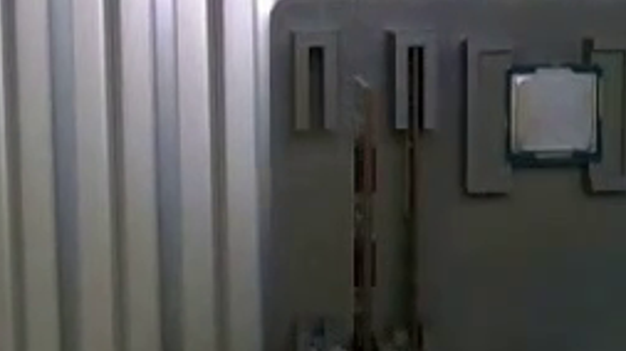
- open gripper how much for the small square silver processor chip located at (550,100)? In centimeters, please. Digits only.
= 3.3
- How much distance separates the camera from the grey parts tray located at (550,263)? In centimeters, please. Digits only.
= 37.7
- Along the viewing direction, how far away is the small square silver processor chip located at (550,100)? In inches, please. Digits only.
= 14.2
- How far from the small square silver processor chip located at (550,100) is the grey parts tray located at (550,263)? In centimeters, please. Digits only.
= 6.5
